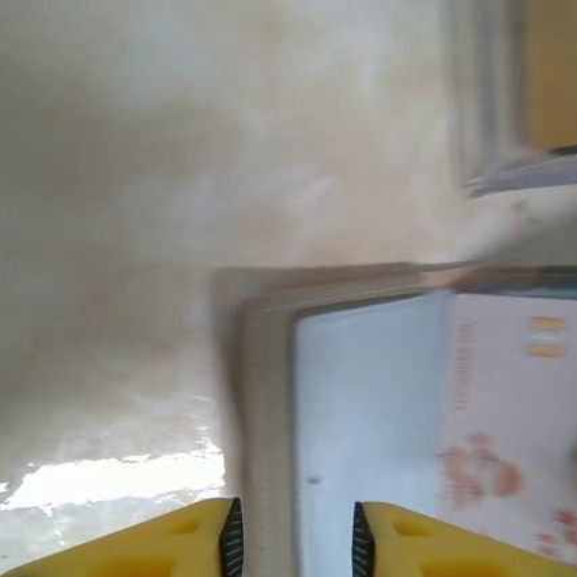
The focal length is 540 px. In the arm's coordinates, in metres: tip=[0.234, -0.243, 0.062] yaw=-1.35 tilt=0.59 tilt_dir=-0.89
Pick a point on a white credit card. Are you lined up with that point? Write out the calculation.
White credit card: pixel (535, 422)
Going straight down, the gripper lands at: (201, 435)
Gap right in the image ≈ 0.093 m
Gap up in the image ≈ -0.005 m (measured parallel to the ground, though from here the point appears above the landing spot)
Image right, in the arm's axes = (cos(yaw), sin(yaw)) = (cos(-1.35), sin(-1.35)) = (0.219, -0.976)
Image up, in the arm's axes = (-sin(yaw), cos(yaw)) = (0.976, 0.219)
Move = gap right × image right + gap up × image up = 0.093 × (0.219, -0.976) + (-0.005) × (0.976, 0.219) = (0.015, -0.092) m
New position = tip + move = (0.234, -0.243) + (0.015, -0.092) = (0.249, -0.335) m
Length of the move = √(0.015² + (-0.092)²) = 0.093 m
Lined up (within 0.02 m)? 0.093 ≥ 0.02, so no
